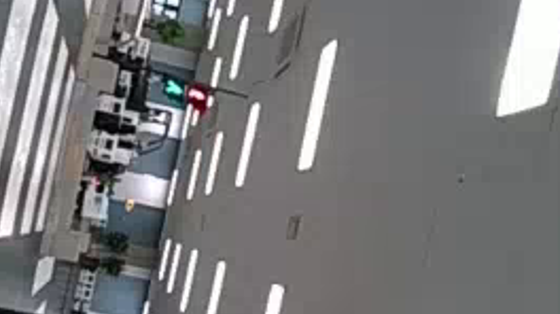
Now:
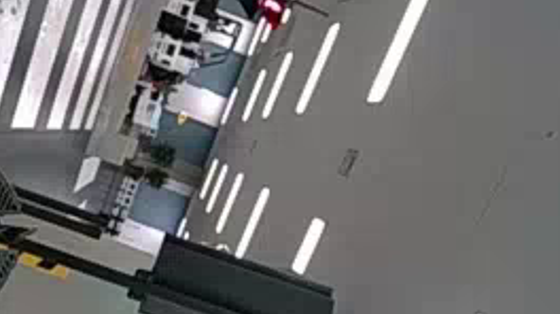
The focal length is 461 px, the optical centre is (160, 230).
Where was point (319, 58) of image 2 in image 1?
[247, 135]
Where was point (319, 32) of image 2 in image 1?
[242, 112]
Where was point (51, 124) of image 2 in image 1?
[2, 232]
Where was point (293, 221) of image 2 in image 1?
[254, 291]
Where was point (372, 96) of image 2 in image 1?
[301, 164]
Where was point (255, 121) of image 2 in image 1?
[199, 199]
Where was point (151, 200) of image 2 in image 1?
[111, 288]
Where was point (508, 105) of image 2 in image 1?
[419, 159]
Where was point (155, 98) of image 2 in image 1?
[101, 190]
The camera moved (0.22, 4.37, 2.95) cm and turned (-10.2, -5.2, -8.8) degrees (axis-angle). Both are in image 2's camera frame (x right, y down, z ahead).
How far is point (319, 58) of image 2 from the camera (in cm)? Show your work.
In image 1: (247, 135)
Lens distortion: small
Corrected for the turn = (247, 135) rotated by (10.2, 5.2, 8.8) degrees = (318, 61)
Shift in y = 61 - 58 = 3 px, too small to triangulate
Depth by eye ≈ 613.0 cm
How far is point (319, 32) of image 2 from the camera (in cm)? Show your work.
In image 1: (242, 112)
Lens distortion: small
Corrected for the turn = (242, 112) rotated by (10.2, 5.2, 8.8) degrees = (318, 35)
Shift in y = 35 - 32 = 3 px, too small to triangulate
Depth by eye ≈ 661.9 cm
